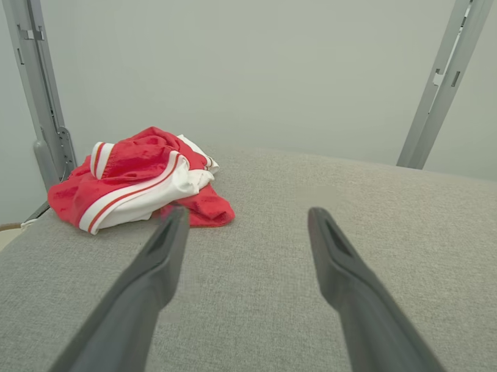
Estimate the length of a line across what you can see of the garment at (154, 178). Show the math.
Physical span ≈ 18.8 cm
Opposite edges: (56, 184), (213, 175)
Span in the image = √((213 − 56)² + (184 − 175)²) = 157 px
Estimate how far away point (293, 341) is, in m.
0.223
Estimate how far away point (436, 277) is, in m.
0.277
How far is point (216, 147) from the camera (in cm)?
51.7
